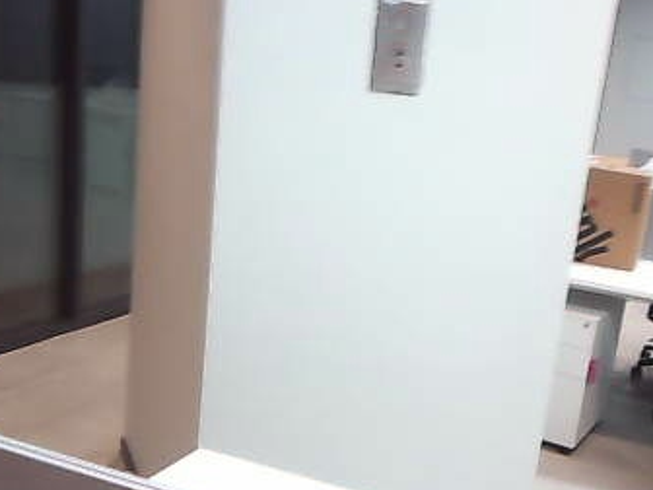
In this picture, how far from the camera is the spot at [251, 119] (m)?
2.044 meters, roughly.
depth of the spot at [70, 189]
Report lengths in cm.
It's 431.8 centimeters away.
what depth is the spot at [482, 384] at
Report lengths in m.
It's about 2.324 meters away.
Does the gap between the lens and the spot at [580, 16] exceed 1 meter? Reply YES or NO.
YES
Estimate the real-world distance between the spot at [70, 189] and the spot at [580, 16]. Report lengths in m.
Straight line: 2.823 meters.
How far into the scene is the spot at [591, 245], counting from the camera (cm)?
Estimated at 387.9 centimeters.
